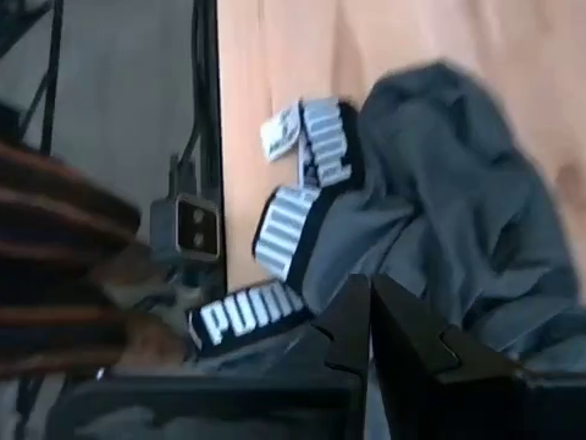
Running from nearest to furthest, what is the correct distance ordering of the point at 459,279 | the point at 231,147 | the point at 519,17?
the point at 459,279 < the point at 519,17 < the point at 231,147

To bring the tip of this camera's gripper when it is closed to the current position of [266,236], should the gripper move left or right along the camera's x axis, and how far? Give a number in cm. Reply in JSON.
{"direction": "left", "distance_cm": 3.8}

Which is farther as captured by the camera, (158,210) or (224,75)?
(224,75)

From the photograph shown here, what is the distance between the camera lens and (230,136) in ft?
1.133

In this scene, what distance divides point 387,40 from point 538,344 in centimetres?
23.4

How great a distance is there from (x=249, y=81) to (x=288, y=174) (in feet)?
0.327

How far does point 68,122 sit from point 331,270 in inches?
78.06

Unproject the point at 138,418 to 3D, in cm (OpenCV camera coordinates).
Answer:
(-1.4, 1.8, 3.8)

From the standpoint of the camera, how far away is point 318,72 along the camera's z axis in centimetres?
32.0

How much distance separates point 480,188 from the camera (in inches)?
8.62

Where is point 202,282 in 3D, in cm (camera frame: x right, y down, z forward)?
(-6.9, 4.9, 31.7)

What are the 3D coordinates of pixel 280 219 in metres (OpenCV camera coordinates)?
(-0.007, 0.000, 0.244)

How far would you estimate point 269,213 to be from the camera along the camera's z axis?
0.252 metres

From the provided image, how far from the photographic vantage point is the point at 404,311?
0.079 m

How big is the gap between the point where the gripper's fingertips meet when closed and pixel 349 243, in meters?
0.112

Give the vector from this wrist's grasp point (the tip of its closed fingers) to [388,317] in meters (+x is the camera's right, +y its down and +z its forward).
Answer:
(-0.003, 0.001, -0.029)

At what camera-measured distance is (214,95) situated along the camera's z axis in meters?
0.363

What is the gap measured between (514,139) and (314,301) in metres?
0.163

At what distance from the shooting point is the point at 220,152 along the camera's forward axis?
348 mm

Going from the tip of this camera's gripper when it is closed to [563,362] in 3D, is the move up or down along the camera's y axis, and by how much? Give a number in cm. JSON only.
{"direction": "down", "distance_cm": 5.2}

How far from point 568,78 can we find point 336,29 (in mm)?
177

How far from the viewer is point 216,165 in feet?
1.138

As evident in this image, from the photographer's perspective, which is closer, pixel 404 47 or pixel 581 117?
pixel 581 117

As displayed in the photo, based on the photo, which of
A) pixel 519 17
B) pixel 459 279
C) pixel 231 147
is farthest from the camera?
pixel 231 147

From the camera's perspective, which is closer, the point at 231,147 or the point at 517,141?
the point at 517,141

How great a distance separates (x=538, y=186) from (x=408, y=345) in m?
0.197

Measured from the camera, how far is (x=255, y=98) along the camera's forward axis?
1.123ft
